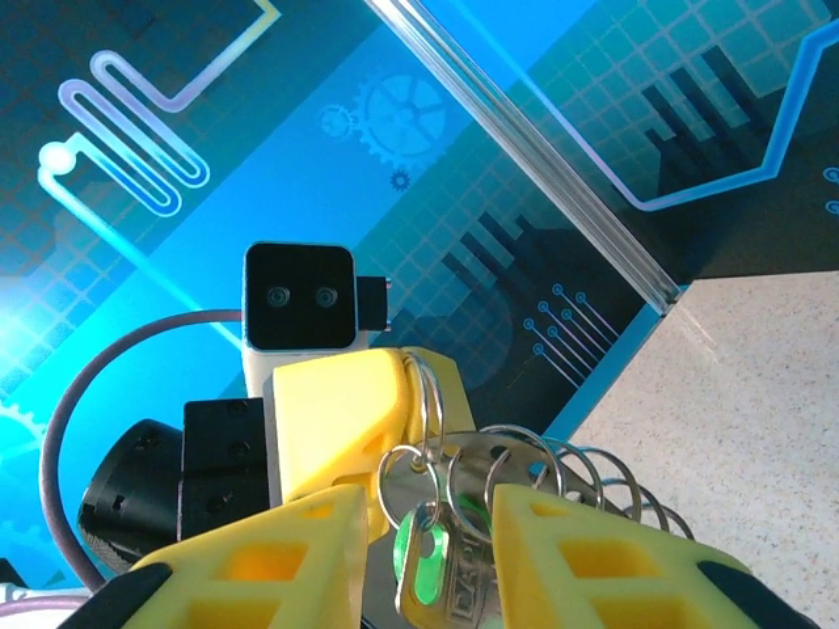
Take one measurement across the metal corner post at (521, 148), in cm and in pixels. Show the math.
True size: about 5.4 cm
Opposite edges: (512, 158), (539, 133)
Size in pixels = sqrt((539 - 512)^2 + (158 - 133)^2) = 37 px
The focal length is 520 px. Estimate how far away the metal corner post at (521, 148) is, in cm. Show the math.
Distance from the camera = focal length * true size / size in pixels = 520 * 5.4 / 37 = 75.9 cm
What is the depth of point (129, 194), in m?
0.665
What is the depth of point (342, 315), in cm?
20.1
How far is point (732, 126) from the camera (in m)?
0.534
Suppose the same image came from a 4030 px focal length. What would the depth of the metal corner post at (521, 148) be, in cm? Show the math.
Distance from the camera = focal length * true size / size in pixels = 4030 * 5.4 / 37 = 588.2 cm
